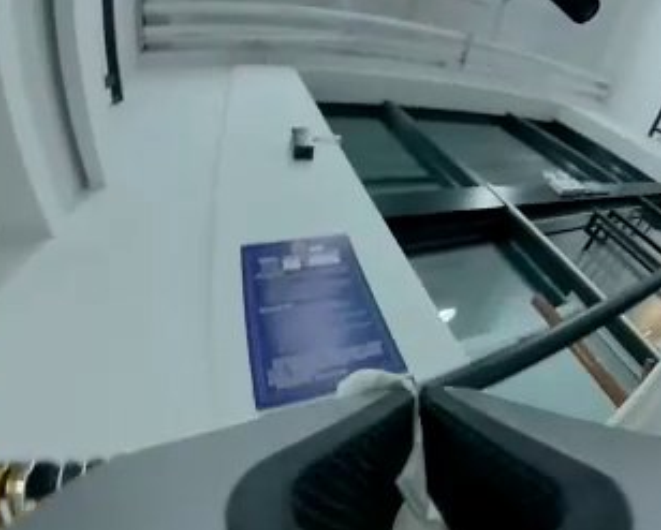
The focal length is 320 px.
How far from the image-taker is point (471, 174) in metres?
1.90

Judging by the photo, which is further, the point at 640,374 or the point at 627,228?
the point at 627,228

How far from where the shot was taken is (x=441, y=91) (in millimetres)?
3072

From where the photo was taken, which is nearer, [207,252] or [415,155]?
[207,252]

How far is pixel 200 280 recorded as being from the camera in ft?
2.70

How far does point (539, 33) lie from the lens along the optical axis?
3.27 meters

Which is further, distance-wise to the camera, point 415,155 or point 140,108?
point 415,155

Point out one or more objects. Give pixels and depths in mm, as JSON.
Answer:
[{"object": "rail", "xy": [591, 320], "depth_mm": 249}]

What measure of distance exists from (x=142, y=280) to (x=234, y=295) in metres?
0.26

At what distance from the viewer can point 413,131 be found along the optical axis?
253.2 centimetres

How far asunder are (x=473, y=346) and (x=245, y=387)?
84.1cm

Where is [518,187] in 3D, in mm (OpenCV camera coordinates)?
(1207, -498, 1833)

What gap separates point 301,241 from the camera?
3.071ft

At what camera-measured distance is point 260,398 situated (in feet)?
2.00

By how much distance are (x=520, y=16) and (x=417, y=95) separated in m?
2.17

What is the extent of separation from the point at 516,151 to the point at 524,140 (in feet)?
1.74

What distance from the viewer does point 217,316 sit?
2.439 feet

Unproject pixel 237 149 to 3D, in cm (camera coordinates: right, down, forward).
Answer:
(-40.9, -48.0, 135.4)
